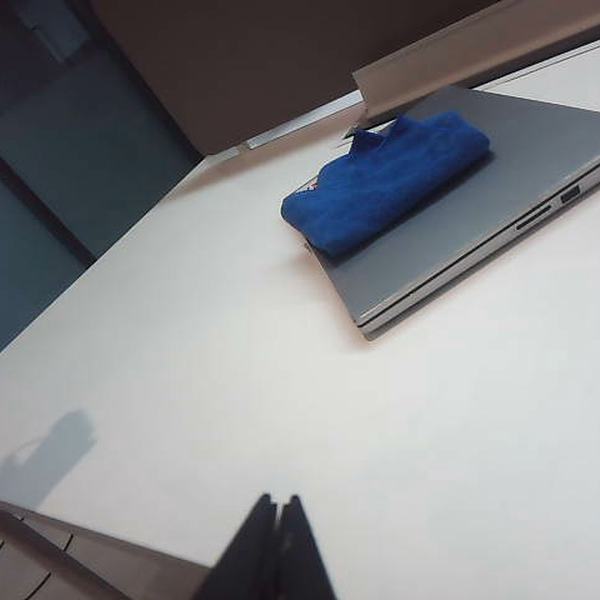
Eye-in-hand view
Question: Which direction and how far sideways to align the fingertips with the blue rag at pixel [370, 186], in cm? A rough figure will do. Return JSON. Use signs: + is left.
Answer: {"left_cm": -3}

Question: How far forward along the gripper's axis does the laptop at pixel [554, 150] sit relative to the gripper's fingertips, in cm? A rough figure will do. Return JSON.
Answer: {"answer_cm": 33}

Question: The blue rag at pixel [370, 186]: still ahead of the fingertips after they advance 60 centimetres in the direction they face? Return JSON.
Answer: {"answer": false}

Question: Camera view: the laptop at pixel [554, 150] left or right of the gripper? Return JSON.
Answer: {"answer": "right"}

